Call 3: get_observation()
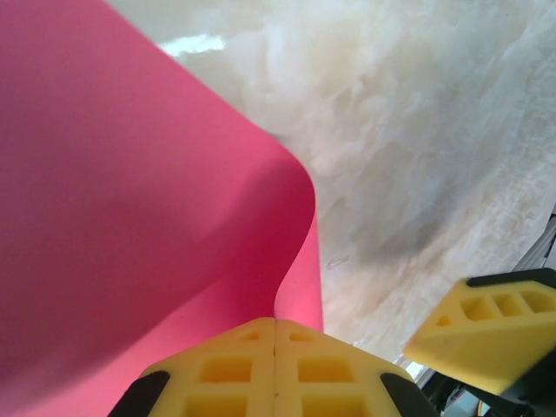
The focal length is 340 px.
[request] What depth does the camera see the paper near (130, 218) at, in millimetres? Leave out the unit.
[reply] 79
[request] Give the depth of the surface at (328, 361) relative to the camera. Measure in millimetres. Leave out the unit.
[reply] 70
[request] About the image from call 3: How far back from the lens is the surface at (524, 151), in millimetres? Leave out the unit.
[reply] 273
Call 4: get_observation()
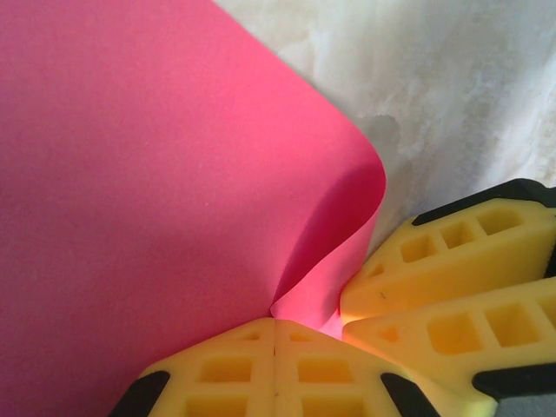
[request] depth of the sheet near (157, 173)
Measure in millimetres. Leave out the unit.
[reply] 59
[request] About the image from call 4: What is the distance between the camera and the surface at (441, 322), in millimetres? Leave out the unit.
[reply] 72
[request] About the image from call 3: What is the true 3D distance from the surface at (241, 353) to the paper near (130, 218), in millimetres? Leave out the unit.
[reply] 39
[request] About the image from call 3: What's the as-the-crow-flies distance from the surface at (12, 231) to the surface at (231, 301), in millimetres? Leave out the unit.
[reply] 62
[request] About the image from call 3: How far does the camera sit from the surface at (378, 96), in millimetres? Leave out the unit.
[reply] 126
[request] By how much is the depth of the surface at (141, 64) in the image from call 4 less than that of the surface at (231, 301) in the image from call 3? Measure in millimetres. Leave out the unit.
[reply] 56
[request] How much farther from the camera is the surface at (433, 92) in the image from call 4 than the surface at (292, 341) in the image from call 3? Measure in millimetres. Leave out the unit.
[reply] 31
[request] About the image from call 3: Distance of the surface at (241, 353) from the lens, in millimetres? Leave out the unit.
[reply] 71
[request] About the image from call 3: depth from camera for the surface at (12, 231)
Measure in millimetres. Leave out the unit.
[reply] 66
